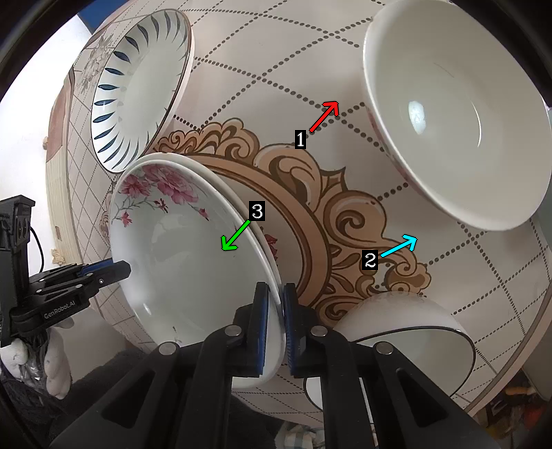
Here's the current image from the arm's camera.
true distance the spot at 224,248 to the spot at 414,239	5 inches.
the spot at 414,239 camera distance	5 inches.
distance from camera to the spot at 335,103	4 inches.
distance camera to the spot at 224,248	6 inches.
